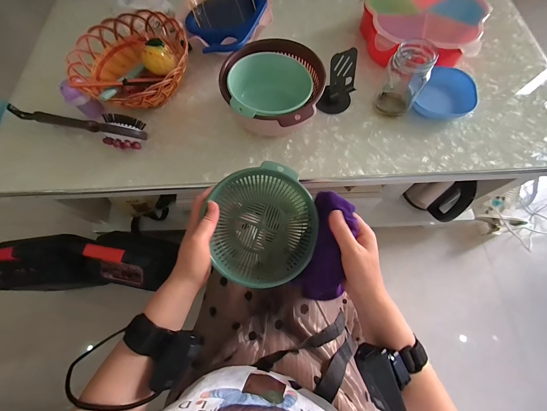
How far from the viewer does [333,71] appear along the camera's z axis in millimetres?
463

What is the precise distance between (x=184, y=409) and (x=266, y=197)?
282mm

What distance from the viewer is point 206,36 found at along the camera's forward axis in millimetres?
570

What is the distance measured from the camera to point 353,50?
1.477 ft

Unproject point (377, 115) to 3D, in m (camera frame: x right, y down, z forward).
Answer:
(0.232, -0.200, 0.540)

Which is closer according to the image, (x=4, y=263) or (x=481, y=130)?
(x=481, y=130)

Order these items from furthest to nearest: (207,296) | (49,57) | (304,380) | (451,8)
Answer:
(49,57)
(451,8)
(207,296)
(304,380)

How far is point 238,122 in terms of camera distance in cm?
53.6

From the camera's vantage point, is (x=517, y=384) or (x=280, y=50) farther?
(x=517, y=384)

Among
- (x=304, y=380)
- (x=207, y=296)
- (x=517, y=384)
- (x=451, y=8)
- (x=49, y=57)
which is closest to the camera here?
(x=304, y=380)

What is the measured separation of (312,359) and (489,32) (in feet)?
2.883

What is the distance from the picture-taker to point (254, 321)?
1.562 ft

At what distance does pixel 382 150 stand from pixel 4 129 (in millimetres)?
832

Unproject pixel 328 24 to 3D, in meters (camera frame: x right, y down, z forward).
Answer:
(0.150, -0.496, 0.665)

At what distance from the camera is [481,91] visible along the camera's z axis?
1.793 feet

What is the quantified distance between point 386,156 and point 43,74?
2.851 ft

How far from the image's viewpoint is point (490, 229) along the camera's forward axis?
85.1 cm

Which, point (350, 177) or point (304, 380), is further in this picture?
point (350, 177)

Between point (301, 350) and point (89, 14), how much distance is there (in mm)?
1029

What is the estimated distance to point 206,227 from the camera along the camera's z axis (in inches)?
12.54

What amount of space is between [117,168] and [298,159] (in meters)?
0.381

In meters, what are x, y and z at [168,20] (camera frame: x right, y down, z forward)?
(-0.237, -0.414, 0.544)

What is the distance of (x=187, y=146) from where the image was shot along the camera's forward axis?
52.5 centimetres
